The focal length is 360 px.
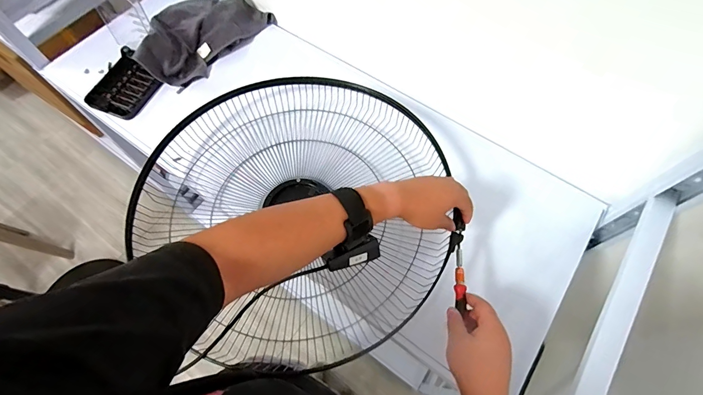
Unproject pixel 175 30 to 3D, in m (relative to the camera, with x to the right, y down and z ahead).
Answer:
(-0.384, -0.364, 0.777)

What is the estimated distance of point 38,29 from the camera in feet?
2.751

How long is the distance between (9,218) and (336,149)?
1.992 m

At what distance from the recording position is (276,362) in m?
0.486

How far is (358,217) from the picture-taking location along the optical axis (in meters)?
0.401

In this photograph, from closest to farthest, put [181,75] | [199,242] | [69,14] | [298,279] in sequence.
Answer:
[199,242] → [298,279] → [181,75] → [69,14]

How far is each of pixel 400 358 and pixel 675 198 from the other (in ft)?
3.145

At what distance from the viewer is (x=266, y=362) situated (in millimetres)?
487

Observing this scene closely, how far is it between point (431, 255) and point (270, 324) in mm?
257

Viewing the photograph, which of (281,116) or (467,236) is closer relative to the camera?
(467,236)

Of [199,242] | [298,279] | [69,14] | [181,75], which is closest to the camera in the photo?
[199,242]

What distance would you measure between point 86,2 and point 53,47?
0.563 feet

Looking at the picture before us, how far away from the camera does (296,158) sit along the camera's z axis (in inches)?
26.78

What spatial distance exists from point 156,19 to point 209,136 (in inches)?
12.90

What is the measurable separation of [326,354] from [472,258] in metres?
0.278

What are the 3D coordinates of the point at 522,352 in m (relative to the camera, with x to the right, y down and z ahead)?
(0.252, 0.228, 0.527)

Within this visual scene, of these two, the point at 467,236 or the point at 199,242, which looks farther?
the point at 467,236

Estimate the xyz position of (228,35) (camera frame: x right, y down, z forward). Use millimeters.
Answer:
(-264, -348, 768)

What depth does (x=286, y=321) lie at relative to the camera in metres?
0.518

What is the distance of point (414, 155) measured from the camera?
2.132ft

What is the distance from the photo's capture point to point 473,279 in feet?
1.869

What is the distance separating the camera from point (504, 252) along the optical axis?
585mm

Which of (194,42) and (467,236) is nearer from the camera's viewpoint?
(467,236)
